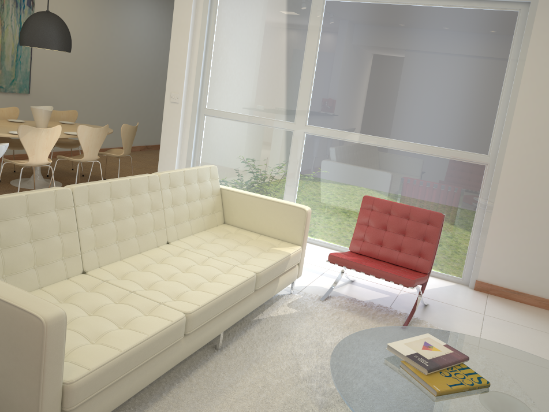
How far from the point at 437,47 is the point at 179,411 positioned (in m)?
3.93

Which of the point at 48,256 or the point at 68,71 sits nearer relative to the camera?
the point at 48,256

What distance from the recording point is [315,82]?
538 centimetres

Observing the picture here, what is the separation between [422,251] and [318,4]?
2765 millimetres

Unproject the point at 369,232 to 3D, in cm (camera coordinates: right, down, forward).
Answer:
(81, 22, 441)

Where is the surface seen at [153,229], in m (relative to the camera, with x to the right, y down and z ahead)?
(-0.83, 0.16, 3.51)

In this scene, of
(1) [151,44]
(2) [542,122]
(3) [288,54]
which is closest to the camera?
(2) [542,122]

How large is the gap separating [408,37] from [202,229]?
276 centimetres

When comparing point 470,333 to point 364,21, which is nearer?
point 470,333

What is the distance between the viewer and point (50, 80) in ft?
26.0

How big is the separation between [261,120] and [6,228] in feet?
11.7

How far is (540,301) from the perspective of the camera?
15.5 ft

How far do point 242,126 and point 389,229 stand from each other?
7.51 ft

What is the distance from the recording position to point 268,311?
12.5 ft

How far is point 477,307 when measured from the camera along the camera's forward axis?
4533 millimetres

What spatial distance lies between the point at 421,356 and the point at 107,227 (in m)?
1.92

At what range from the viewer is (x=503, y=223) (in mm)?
4754

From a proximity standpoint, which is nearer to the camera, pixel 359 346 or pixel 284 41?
pixel 359 346

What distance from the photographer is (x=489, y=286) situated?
4.89m

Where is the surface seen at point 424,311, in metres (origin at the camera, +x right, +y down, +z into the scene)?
(1.23, 0.86, 4.27)

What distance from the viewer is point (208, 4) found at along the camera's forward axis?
5.71 metres

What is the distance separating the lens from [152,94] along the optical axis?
1021cm

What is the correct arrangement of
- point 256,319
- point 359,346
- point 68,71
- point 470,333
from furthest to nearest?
point 68,71 > point 470,333 > point 256,319 > point 359,346
